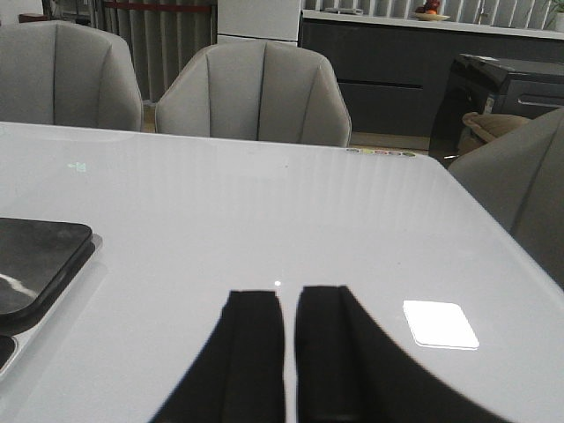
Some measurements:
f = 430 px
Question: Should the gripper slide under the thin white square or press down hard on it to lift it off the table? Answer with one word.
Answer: Slide

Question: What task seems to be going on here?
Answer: The gripper seems to be over a table, perhaps about to pick something up, but the exact task isn't clear.

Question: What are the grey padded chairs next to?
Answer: The grey padded chairs are next to the white table.

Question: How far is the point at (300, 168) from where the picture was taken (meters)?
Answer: It's about 0.75 m away.

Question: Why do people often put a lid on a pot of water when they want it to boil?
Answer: A lid keeps the heat in, so the water boils sooner.

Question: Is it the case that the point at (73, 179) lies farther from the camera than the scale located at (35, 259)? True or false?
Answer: True

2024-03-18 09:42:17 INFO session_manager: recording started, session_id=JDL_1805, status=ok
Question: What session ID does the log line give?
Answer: The session ID is JDL_1805.

